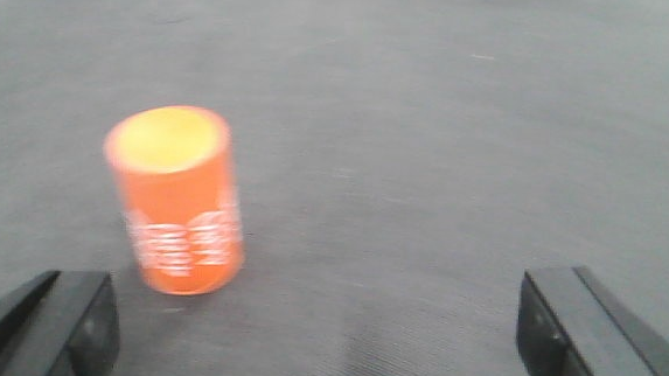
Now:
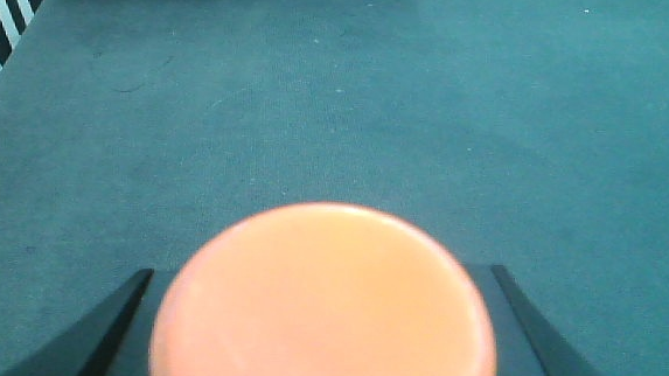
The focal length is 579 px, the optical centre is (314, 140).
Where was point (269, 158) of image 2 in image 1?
[369, 138]
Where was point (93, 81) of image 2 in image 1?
[124, 5]
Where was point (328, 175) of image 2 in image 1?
[471, 179]
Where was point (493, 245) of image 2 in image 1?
out of view
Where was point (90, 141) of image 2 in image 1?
[96, 80]
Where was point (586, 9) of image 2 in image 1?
out of view
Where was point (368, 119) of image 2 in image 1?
[533, 101]
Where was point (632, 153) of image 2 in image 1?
out of view
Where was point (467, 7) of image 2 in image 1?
out of view
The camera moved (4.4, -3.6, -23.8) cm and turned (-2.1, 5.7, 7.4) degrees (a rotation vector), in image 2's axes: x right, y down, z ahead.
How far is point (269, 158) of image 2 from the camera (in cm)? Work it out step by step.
Match in image 1: (369, 138)
Lens distortion: small
Without the rotation = (369, 138) rotated by (2.1, -5.7, -7.4) degrees = (309, 114)
Shift in y = 114 - 158 = -44 px
Pixels from centre = 114 - 140 = -26 px
Depth = (focal length · move down - pixels from centre · move ahead) / shift = (579 · (-3.6) - (-26) · (-23.8)) / (-44) = (-2084.4 - 618.8) / (-44) = -2703.2 / (-44) = 61.4 cm
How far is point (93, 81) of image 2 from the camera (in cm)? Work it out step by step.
Match in image 1: (124, 5)
Lens distortion: small
Without the rotation = (124, 5) rotated by (2.1, -5.7, -7.4) degrees = (38, 7)
Shift in y = 7 - 81 = -74 px
Pixels from centre = 7 - 140 = -133 px
Depth = (focal length · move down - pixels from centre · move ahead) / shift = (579 · (-3.6) - (-133) · (-23.8)) / (-74) = (-2084.4 - 3165.4) / (-74) = -5249.8 / (-74) = 70.9 cm
